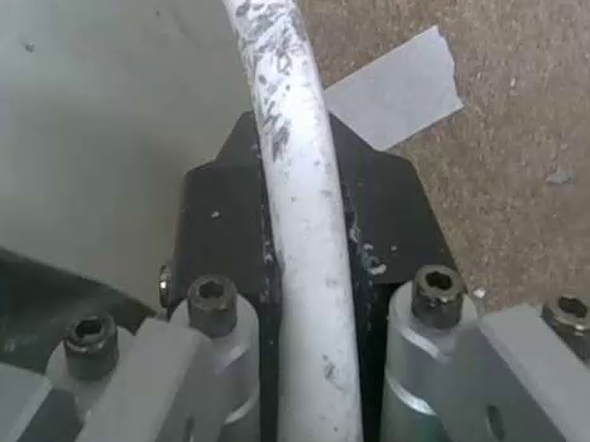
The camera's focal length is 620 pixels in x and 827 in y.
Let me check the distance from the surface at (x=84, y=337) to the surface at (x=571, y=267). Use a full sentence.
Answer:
A straight line from the surface at (x=84, y=337) to the surface at (x=571, y=267) would be 315 mm long.
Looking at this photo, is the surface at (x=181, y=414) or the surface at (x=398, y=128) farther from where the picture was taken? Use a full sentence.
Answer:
Between the surface at (x=181, y=414) and the surface at (x=398, y=128), the one lying at greater depth is the surface at (x=398, y=128).
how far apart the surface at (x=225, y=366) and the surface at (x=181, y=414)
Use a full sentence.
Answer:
The distance of the surface at (x=225, y=366) from the surface at (x=181, y=414) is about 12 mm.
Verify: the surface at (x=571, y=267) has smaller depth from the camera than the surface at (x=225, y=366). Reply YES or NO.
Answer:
NO
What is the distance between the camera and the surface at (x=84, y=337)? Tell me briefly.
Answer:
The depth of the surface at (x=84, y=337) is 86 mm.
